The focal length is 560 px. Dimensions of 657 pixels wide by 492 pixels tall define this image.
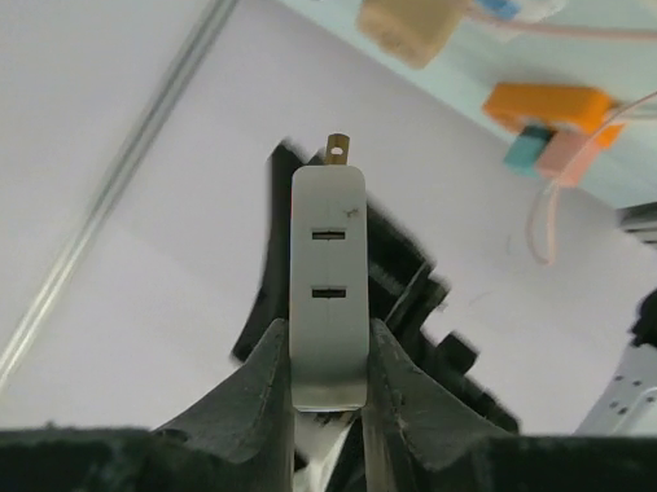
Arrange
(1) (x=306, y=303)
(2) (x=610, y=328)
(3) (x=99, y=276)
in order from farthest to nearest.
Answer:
(3) (x=99, y=276)
(2) (x=610, y=328)
(1) (x=306, y=303)

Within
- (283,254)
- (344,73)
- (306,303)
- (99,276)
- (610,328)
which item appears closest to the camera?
(306,303)

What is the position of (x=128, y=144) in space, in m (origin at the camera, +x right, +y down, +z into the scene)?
(-0.341, -0.173, 0.958)

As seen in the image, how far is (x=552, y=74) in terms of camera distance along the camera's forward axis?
49.7 cm

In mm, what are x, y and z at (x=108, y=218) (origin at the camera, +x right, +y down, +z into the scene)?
(-390, -49, 988)

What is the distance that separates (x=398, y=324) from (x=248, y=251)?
689mm

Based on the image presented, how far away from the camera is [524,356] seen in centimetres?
86.5

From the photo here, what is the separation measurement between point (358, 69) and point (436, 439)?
35.59 inches

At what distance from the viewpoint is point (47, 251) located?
0.946 meters

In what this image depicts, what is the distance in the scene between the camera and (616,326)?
843 mm

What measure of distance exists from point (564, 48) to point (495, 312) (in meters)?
0.513

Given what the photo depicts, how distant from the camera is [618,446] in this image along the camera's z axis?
0.033 m

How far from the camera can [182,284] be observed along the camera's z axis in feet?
3.153

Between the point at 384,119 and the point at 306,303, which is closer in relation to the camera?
the point at 306,303

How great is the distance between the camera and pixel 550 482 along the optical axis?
0.104 feet

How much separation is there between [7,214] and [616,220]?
90.7 cm

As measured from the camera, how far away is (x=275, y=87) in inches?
37.00

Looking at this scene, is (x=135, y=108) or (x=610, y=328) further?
(x=135, y=108)

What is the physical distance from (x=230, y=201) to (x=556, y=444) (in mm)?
938

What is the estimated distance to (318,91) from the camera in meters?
0.927

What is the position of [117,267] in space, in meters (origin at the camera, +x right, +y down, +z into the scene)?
(-0.373, 0.038, 0.983)

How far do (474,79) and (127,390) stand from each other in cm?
76.4

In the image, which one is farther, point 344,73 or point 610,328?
point 344,73
